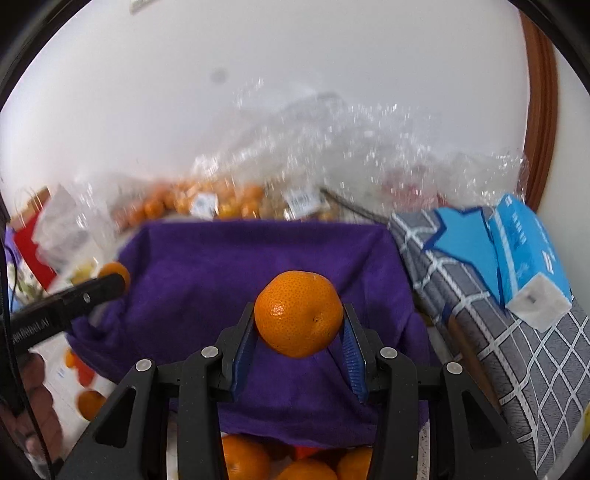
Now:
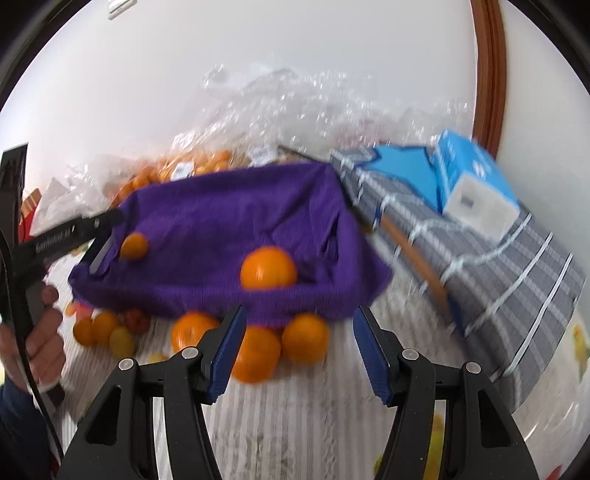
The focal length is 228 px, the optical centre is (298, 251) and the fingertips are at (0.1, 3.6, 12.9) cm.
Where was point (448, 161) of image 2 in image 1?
[515, 242]
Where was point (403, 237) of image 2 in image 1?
[470, 349]
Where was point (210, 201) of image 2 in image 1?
[238, 255]
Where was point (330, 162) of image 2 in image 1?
[386, 224]
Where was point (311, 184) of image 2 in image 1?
[366, 255]
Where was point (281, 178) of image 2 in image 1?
[327, 240]
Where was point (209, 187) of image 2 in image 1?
[237, 237]
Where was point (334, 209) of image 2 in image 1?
[403, 310]
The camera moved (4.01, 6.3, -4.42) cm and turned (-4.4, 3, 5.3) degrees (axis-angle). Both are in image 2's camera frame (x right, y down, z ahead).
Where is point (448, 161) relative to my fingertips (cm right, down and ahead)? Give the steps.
In image 1: (515, 242)
Lens distortion: too large to triangulate
Depth by eye ≈ 20.8 cm
Right of the camera ≈ 17.5 cm
Down from the camera ≈ -10.5 cm
From the fingertips = (right, down, depth) - fingertips = (17.5, -10.5, 20.8) - (0.1, 3.6, 12.9) = (17.4, -14.1, 7.9) cm
If I closed now, would that point be between the fingertips? no
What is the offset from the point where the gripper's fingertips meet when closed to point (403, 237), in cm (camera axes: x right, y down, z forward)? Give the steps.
In image 1: (470, 349)
Lens distortion: too large to triangulate
Depth by eye ≈ 17.8 cm
Right of the camera ≈ 8.8 cm
Down from the camera ≈ -1.2 cm
From the fingertips = (right, down, depth) - fingertips = (8.8, -1.2, 17.8) - (0.1, 3.6, 12.9) = (8.7, -4.8, 4.9) cm
If I closed now, would that point be between the fingertips? no
